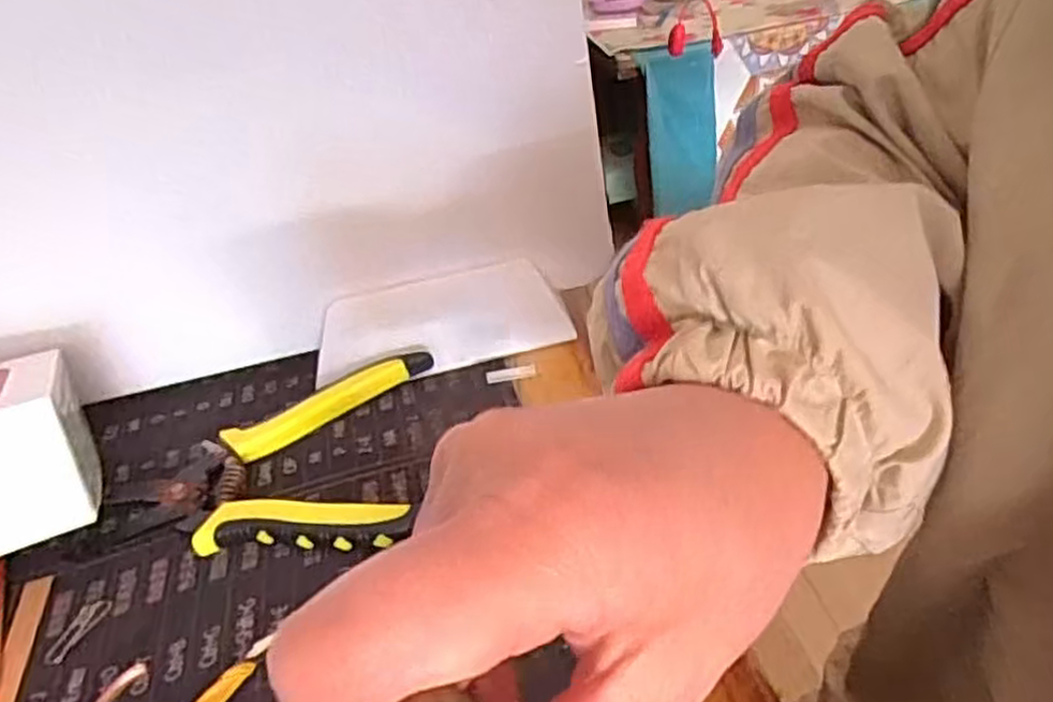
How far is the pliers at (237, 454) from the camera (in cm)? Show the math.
Edge pixels: (108, 504), (433, 362)
Actual size across the line of sight ≈ 16.0 cm
Apparent size = sqrt((433 - 108)^2 + (504 - 362)^2) = 355 px
Focal length ≈ 790 px
Distance = focal length * actual size / apparent size = 790 * 16.0 / 355 = 35.6 cm
